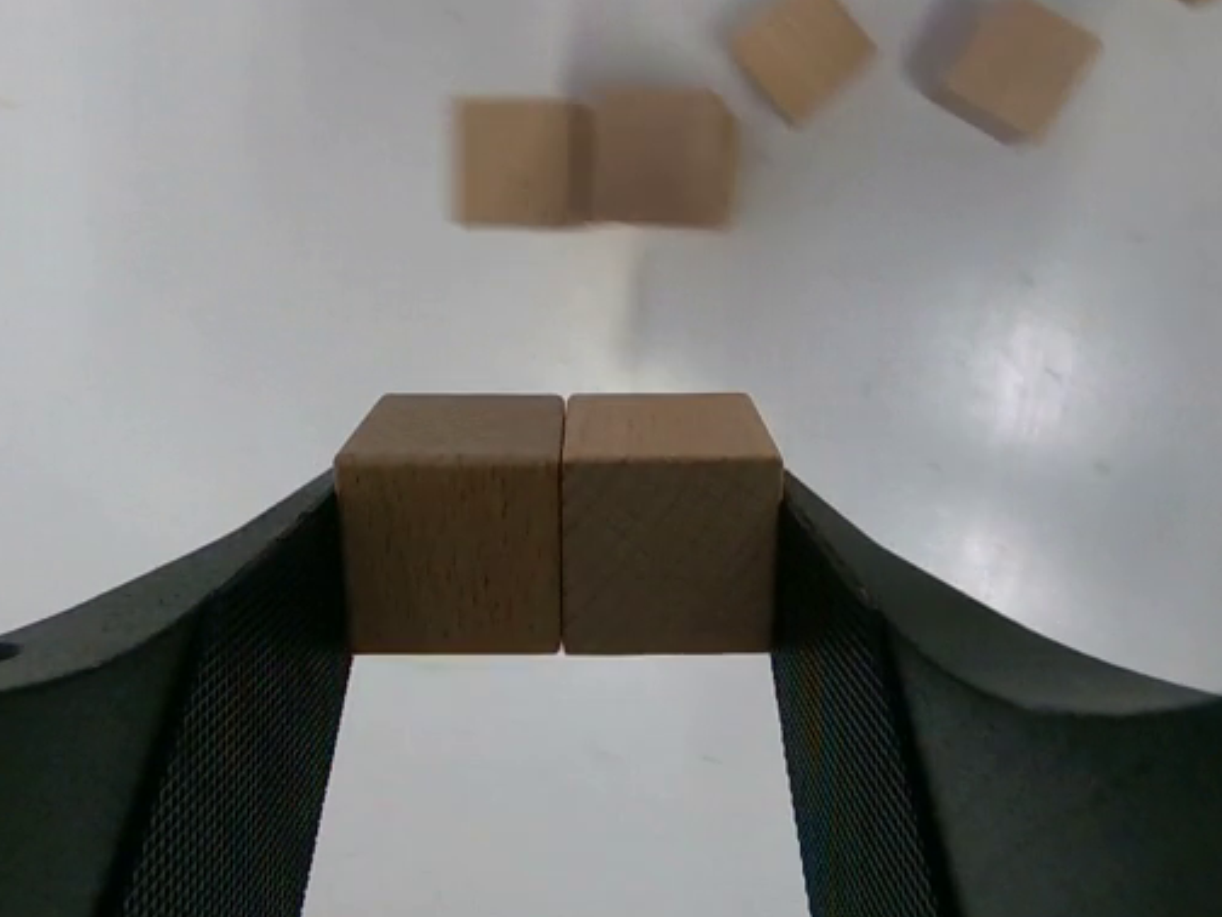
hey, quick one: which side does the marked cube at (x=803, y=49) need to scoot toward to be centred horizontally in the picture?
Left.
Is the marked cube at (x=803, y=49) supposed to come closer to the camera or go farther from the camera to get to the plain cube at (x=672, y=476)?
Closer.
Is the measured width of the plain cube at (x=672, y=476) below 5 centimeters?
Yes.
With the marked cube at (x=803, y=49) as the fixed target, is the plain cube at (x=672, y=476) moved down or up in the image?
Up.
